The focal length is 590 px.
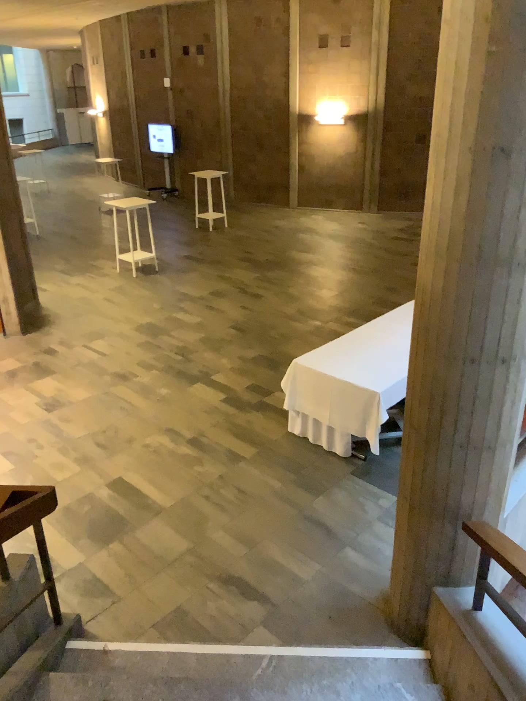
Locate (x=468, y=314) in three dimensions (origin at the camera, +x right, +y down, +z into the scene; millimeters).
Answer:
(852, -115, 2414)

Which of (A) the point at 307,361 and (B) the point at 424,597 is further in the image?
(A) the point at 307,361

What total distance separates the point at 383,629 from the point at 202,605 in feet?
3.49

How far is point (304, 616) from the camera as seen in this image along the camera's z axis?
3.43 m

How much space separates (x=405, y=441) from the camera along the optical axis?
2.87m

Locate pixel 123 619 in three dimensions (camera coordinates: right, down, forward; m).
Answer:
(-0.80, 1.60, 3.39)

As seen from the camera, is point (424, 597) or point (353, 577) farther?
point (353, 577)

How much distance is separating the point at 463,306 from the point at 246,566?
233 centimetres

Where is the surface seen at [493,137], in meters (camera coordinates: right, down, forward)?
(0.84, -0.75, 2.13)

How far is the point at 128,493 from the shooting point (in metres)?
4.52

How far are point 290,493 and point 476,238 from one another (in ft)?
9.19

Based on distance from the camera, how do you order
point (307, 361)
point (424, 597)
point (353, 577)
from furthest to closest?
point (307, 361) > point (353, 577) > point (424, 597)

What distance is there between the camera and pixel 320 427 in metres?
4.96

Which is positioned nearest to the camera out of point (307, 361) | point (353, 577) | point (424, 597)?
point (424, 597)

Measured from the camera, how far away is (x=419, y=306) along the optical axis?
2.56 meters

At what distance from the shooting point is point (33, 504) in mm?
2879

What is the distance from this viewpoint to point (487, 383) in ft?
8.19

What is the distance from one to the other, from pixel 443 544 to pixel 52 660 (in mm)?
2031

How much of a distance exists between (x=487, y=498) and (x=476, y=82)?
1.81 meters

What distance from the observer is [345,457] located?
4887 millimetres

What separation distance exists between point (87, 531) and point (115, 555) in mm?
342

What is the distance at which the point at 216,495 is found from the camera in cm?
449
